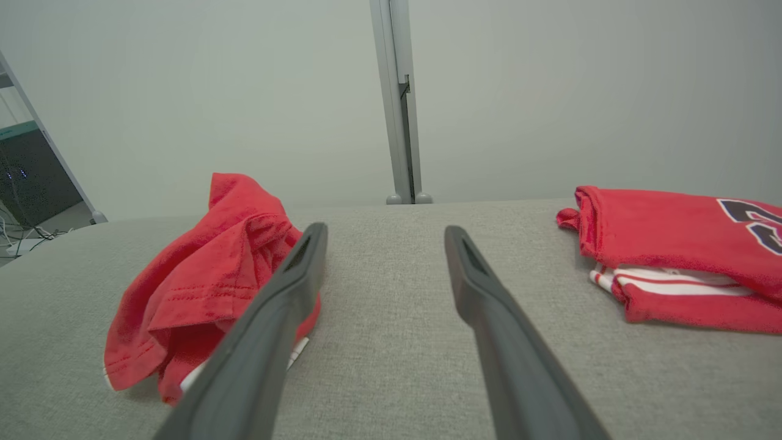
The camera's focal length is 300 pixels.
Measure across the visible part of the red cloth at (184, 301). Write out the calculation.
Actual size ≈ 15.8 cm
Endpoints: (118, 389), (267, 192)
Apparent size = √((267 - 118)² + (389 - 192)²) = 247 px
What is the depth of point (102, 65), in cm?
67.0
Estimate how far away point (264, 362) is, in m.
0.06
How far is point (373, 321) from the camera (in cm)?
22.9
